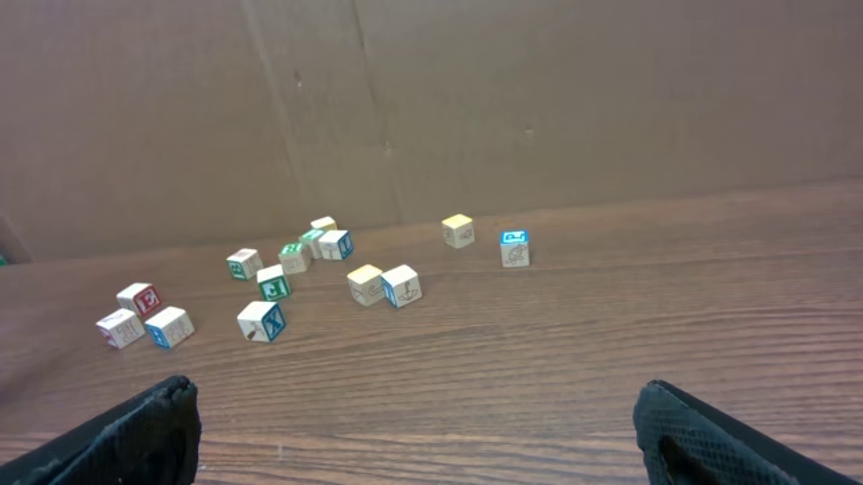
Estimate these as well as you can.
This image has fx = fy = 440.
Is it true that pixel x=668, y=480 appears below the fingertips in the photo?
Yes
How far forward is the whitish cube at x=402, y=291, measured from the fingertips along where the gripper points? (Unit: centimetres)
About 31.8 centimetres
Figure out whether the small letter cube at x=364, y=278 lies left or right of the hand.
Left
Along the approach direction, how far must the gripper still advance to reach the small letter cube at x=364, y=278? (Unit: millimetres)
About 335 millimetres
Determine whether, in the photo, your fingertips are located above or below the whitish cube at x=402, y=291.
Below
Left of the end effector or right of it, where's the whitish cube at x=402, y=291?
Left
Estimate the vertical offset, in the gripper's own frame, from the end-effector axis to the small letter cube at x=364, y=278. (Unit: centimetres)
Down: 15.9 centimetres
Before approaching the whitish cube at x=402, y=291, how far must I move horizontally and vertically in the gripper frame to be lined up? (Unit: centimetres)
Left: 2.8 centimetres, then down: 16.5 centimetres
